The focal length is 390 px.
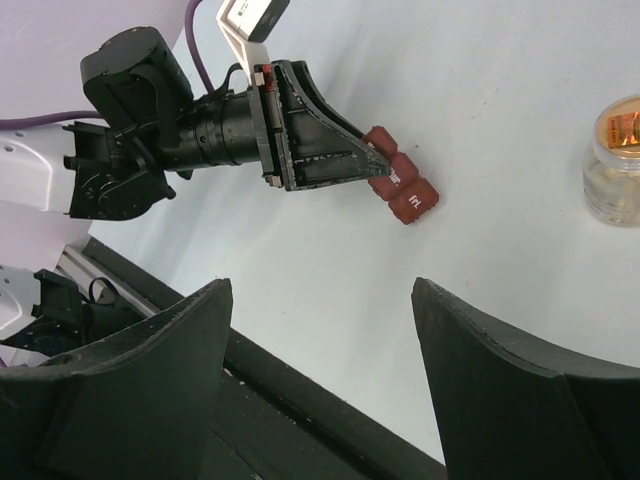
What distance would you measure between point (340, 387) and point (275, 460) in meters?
0.095

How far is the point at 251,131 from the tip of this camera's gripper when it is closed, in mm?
201

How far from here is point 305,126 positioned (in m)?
0.306

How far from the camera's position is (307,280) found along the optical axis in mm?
403

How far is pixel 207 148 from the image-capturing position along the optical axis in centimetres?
32.7

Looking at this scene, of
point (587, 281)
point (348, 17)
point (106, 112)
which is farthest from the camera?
point (348, 17)

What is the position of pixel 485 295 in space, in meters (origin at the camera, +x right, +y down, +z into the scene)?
(0.125, 0.041, 0.303)

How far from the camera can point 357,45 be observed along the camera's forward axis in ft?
1.492

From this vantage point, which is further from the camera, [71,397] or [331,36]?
[331,36]

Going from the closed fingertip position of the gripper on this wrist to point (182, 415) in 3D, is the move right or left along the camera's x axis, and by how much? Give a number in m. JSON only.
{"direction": "left", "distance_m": 0.035}

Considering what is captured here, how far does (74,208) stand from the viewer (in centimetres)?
33.6

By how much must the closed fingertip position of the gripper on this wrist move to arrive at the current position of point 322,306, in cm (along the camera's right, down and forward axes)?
(-0.1, 4.6, 23.5)

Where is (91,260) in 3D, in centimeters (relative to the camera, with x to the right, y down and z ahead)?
(-39.7, 3.0, 66.0)

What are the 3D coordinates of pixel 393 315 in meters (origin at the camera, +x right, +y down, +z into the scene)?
(0.060, 0.063, 0.341)

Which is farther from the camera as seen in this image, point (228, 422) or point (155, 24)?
point (155, 24)

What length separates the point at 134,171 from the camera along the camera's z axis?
1.119 feet

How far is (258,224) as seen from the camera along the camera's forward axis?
0.466 meters

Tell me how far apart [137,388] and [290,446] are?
32.4 cm

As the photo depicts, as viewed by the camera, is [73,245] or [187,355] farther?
[73,245]

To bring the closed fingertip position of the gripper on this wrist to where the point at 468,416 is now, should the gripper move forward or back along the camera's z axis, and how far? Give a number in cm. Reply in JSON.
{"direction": "back", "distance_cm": 5.5}

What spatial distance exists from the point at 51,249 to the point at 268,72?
0.661 meters

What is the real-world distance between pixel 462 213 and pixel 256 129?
0.183m

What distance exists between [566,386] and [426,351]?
78mm

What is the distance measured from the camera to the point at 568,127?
30.2cm

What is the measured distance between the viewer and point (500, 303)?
29.5 cm

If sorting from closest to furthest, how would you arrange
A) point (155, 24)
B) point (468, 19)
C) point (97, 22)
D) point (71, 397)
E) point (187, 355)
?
point (71, 397) → point (187, 355) → point (468, 19) → point (97, 22) → point (155, 24)

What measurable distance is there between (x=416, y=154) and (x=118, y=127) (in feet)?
0.856
